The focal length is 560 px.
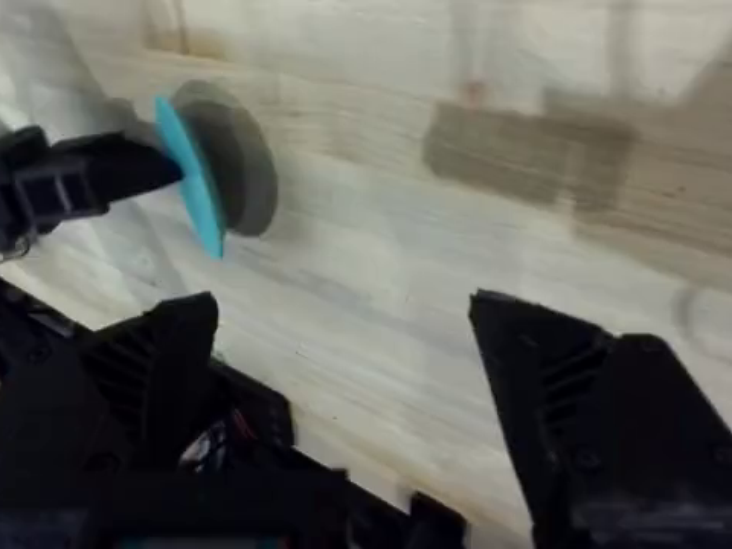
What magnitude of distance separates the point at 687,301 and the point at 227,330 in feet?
1.188

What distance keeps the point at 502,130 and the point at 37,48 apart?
40.3 cm

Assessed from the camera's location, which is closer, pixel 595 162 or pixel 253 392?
pixel 595 162

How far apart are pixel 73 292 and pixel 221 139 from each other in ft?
1.293

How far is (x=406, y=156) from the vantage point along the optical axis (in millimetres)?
302

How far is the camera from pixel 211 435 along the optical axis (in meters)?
0.549

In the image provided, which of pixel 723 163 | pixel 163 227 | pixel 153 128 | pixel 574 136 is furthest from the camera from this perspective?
pixel 163 227

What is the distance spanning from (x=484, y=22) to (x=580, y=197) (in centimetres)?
9.0

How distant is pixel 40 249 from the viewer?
25.61 inches

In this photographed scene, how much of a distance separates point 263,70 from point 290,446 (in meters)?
0.352

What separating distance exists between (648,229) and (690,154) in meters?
0.037

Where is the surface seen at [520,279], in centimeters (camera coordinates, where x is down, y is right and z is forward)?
(0.3, 8.2, 30.1)

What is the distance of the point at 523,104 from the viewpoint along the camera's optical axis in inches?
10.04

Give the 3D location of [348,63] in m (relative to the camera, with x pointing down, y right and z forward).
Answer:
(-0.112, -0.009, 0.294)

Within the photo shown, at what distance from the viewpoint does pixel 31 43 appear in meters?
0.451

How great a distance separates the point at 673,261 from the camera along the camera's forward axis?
253 millimetres

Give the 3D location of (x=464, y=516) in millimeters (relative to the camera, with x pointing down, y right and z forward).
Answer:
(187, 76, 439)

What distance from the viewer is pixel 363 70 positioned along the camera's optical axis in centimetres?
29.2

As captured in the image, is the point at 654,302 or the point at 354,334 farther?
the point at 354,334

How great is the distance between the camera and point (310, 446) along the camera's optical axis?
519 mm

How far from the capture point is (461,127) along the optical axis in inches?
10.90

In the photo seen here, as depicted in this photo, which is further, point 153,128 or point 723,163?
point 153,128

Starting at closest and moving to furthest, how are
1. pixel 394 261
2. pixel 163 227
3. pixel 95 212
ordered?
pixel 394 261 < pixel 95 212 < pixel 163 227
